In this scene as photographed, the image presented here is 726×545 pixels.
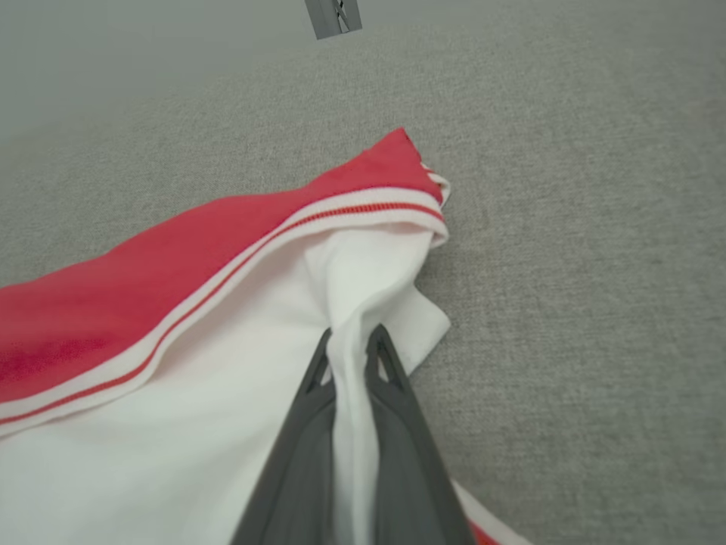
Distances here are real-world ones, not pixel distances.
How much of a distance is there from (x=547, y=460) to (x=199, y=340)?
0.108 metres

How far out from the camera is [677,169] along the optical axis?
0.129m

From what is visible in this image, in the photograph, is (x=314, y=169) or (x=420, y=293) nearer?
(x=420, y=293)

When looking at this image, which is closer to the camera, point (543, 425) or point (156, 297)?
point (543, 425)

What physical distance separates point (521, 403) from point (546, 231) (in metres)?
0.059

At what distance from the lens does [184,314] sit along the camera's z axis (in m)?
0.122

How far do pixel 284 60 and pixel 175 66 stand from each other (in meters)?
0.430

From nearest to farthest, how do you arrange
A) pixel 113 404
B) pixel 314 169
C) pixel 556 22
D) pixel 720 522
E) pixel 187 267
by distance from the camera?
1. pixel 720 522
2. pixel 113 404
3. pixel 187 267
4. pixel 314 169
5. pixel 556 22

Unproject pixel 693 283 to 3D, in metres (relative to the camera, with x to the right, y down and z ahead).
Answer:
(0.093, 0.003, 0.105)

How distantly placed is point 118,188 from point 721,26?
0.307 meters

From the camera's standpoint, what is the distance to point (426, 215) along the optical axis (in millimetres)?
111

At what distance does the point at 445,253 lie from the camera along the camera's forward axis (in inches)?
5.03

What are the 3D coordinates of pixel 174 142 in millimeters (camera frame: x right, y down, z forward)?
(-109, -74, 215)

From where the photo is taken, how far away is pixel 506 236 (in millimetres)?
127

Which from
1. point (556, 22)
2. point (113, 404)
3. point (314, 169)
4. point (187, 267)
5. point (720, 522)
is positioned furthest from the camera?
point (556, 22)

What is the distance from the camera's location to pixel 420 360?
0.106 m

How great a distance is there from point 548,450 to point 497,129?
12.5 centimetres

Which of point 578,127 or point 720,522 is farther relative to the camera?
point 578,127

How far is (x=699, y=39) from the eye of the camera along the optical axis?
173mm

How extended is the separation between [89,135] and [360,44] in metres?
0.198

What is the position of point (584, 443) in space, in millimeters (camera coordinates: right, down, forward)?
(54, 41, 89)

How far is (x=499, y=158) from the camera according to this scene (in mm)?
149

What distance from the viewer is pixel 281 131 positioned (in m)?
0.195
